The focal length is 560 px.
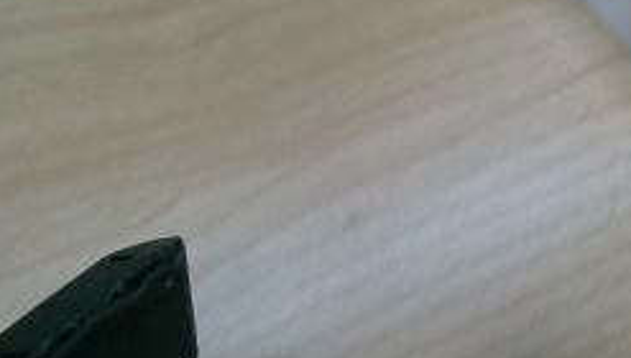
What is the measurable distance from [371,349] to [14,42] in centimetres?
12.7

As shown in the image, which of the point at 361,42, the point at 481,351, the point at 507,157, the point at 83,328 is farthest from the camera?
the point at 361,42

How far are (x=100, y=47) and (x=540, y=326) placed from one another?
0.442 feet

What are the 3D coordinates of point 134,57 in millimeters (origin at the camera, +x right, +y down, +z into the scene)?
(-48, -32, 160)

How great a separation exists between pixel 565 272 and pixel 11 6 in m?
0.166

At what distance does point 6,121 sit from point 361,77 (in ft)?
0.293

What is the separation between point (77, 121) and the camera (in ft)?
0.490

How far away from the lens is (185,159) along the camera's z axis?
14.1 cm

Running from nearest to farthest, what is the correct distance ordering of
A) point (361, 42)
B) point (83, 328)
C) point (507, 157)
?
point (83, 328), point (507, 157), point (361, 42)

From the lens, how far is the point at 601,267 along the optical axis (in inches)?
4.71

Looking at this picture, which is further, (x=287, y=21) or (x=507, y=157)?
(x=287, y=21)

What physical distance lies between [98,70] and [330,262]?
3.28 inches

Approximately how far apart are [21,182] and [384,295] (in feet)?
0.291

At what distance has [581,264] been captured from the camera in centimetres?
12.0

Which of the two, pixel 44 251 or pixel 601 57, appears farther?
pixel 601 57

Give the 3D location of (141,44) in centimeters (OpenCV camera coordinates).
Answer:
(-4.6, -3.6, 16.3)

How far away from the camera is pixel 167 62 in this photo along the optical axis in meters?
0.159

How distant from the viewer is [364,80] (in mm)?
153

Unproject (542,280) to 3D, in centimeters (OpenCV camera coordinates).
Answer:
(5.2, 2.3, 11.9)

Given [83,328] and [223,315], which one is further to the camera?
[223,315]

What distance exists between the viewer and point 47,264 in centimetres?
12.8

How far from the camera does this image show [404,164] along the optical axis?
13.8 centimetres

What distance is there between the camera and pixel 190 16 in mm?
168
